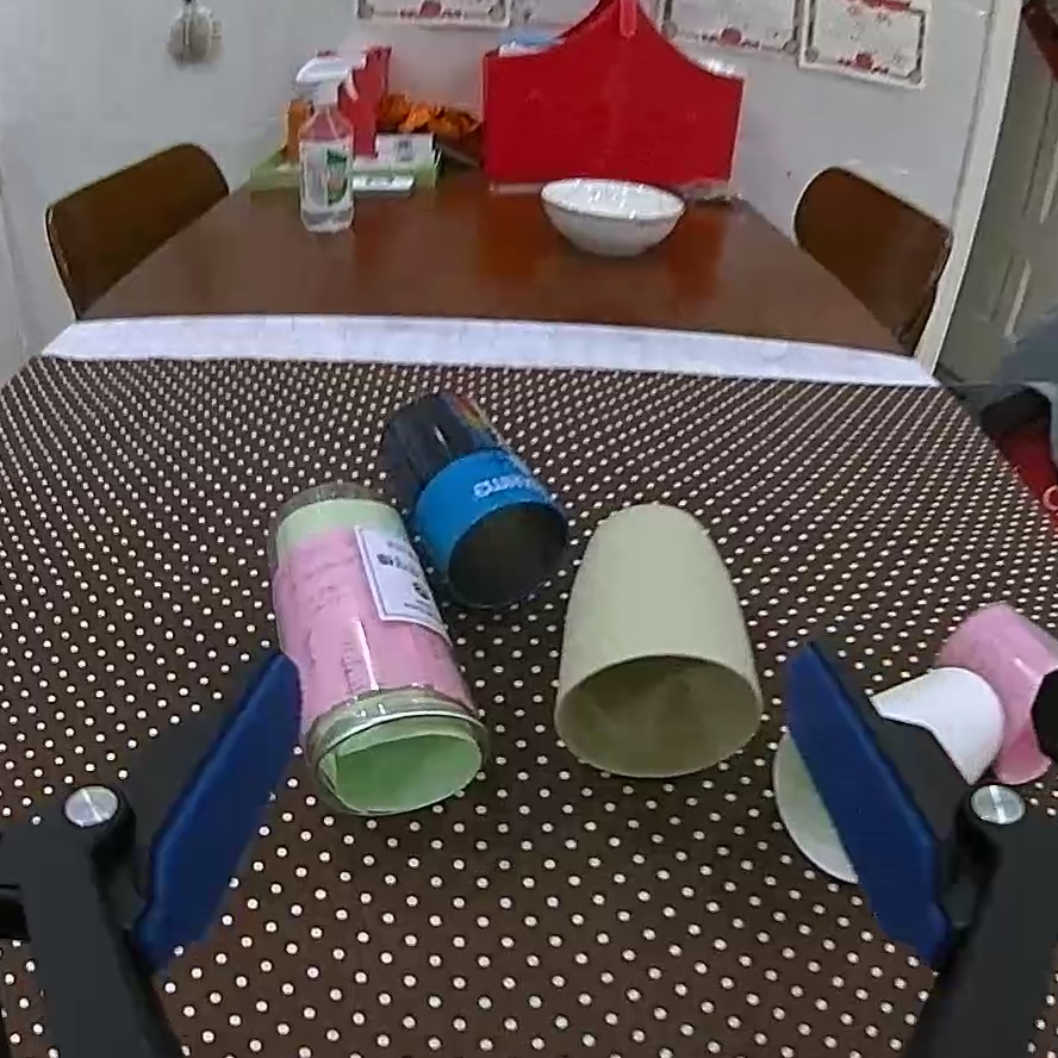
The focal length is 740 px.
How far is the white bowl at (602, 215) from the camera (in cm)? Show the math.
Real span ≈ 14.6 cm
Edge pixels: (546, 213), (676, 223)
Span in the image = √((676 - 546)² + (223 - 213)²) = 130 px
Distance from the camera = focal length · real span / span in the image = 740 · 14.6 / 130 = 83.1 cm
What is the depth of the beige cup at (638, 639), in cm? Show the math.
Real span ≈ 7.1 cm
Edge pixels: (564, 631), (752, 652)
Span in the image = √((752 - 564)² + (652 - 631)²) = 189 px
Distance from the camera = focal length · real span / span in the image = 740 · 7.1 / 189 = 27.8 cm
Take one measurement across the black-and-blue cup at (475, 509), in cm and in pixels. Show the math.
Real span ≈ 11.9 cm
Edge pixels: (403, 407), (533, 592)
Span in the image = √((533 - 403)² + (592 - 407)²) = 226 px
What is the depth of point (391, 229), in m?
0.841
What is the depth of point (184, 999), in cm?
17.9
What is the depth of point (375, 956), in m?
0.208
